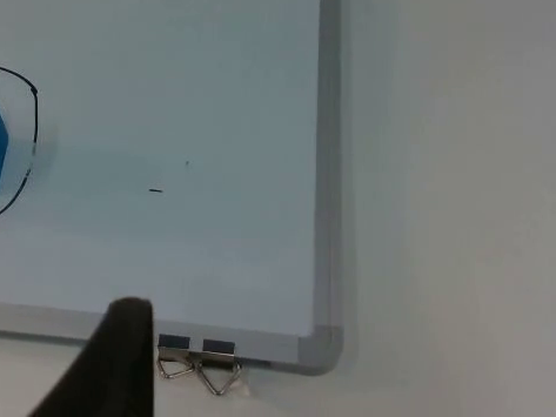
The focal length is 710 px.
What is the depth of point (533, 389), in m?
0.381
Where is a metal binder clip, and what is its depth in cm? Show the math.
Pixel: (173, 347)
Endpoints: (175, 336), (175, 377)
Size in the image = 377 - 336 = 41 px
True size ≈ 2.2 cm
Depth = focal length · true size / size in the image = 710 · 2.2 / 41 = 38.1 cm
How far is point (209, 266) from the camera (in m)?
0.429
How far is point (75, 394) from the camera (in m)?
0.085
